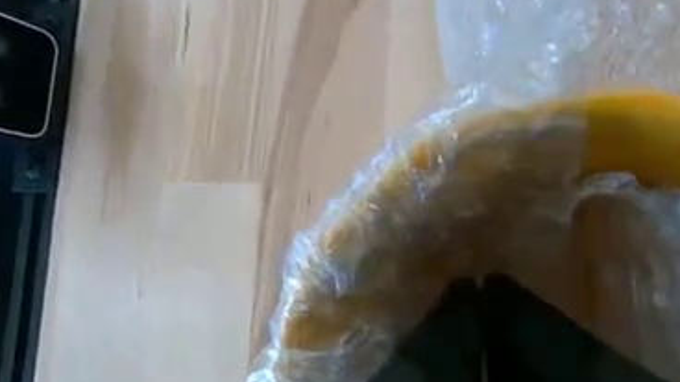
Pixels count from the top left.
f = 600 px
[request] Please determine how far apart the spot at pixel 213,351 and the spot at pixel 69,2 are. [inches]
[reply] Approx. 6.3 inches
[request] How far is the spot at pixel 213,351 from me, looking through this camera? [inches]
[reply] Approx. 8.3 inches
[request] Nearer to camera: the spot at pixel 209,246, or the spot at pixel 679,342?
[reply] The spot at pixel 679,342
[request] Between the spot at pixel 69,2 and the spot at pixel 326,205, what's closest to the camera?
[reply] The spot at pixel 326,205
